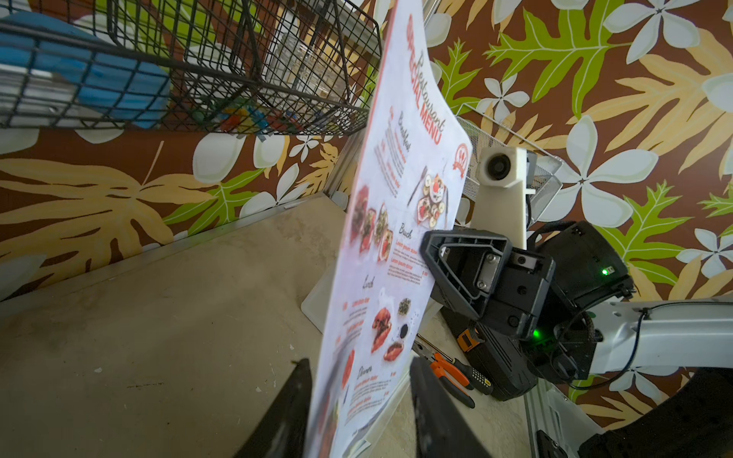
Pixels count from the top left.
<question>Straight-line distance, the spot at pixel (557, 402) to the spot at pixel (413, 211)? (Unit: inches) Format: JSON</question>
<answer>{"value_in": 32.6}</answer>
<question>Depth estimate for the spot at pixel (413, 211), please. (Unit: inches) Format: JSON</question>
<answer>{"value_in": 5.8}</answer>
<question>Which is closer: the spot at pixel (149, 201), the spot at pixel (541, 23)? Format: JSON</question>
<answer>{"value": "spot at pixel (149, 201)"}</answer>
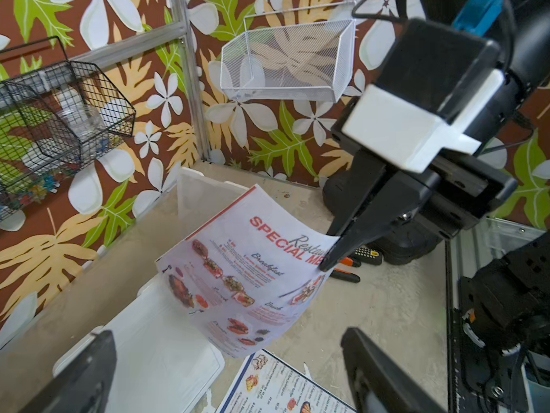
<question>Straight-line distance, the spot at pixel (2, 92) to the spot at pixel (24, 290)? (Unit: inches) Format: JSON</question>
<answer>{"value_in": 14.6}</answer>
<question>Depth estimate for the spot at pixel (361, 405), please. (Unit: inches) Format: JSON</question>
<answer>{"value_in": 3.6}</answer>
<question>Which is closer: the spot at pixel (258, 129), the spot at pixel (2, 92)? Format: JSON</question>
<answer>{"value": "spot at pixel (2, 92)"}</answer>
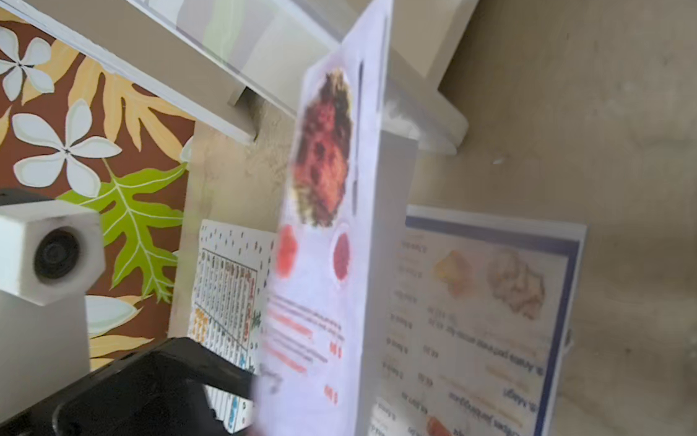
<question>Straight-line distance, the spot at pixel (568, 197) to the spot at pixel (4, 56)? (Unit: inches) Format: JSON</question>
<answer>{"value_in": 31.2}</answer>
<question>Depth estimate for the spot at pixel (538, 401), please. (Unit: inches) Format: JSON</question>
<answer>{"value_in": 5.7}</answer>
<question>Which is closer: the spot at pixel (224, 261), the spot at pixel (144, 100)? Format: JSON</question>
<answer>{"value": "spot at pixel (224, 261)"}</answer>
